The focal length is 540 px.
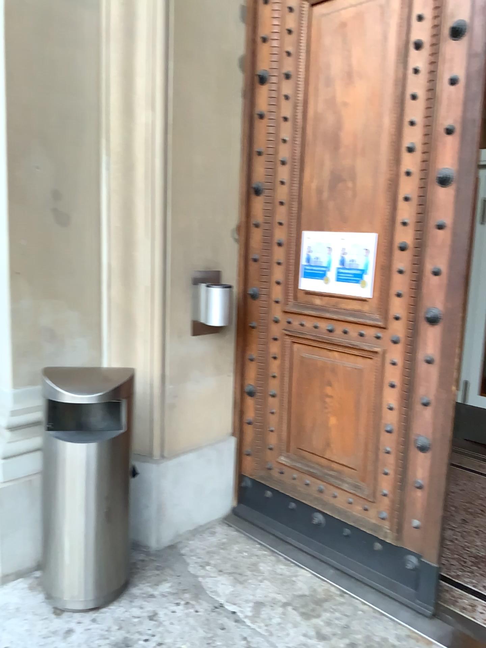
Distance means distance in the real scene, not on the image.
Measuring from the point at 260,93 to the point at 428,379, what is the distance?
66.5 inches

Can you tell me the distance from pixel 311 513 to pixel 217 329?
1098 mm

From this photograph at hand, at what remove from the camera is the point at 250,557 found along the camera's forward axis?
2805mm

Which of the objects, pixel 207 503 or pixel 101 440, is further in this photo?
pixel 207 503

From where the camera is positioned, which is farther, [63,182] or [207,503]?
[207,503]

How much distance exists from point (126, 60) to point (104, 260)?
978mm

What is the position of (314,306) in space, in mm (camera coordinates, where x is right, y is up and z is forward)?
(368, 54, 2768)

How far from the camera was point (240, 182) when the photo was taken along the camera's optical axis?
9.54ft

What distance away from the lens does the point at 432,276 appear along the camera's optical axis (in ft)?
7.53

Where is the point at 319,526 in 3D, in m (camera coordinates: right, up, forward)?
(0.40, -1.10, 2.83)

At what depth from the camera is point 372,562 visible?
8.52 ft

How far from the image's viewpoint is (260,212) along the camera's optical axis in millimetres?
2934

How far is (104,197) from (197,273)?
604mm

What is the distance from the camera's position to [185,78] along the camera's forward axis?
267cm

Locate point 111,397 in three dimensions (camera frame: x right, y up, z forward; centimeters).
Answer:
(-58, -36, 240)

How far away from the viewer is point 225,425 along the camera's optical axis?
314cm

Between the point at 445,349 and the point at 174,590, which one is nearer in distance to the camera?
the point at 445,349

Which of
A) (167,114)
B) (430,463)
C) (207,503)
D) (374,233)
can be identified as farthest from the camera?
(207,503)

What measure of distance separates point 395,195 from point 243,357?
1.20m

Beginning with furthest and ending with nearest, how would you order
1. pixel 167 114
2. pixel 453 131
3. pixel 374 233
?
pixel 167 114, pixel 374 233, pixel 453 131

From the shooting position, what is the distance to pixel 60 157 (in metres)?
2.63

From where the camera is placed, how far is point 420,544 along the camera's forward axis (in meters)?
2.41

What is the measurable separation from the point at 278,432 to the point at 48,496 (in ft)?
4.06
